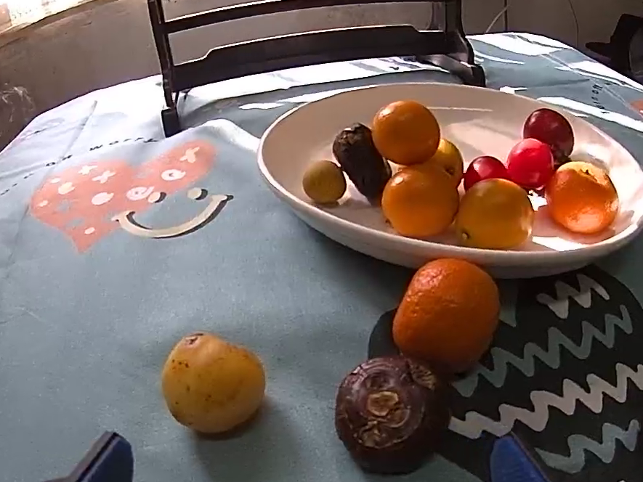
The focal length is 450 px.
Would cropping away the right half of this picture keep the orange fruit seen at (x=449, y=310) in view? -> no
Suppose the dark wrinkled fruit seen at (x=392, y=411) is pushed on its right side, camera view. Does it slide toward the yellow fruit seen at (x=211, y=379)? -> yes
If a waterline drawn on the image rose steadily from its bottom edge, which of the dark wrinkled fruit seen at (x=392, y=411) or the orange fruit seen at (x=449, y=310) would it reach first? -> the dark wrinkled fruit
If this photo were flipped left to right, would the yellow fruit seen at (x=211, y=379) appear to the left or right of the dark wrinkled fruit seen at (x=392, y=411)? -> right
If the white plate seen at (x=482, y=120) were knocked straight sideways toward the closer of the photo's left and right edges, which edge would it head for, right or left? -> right
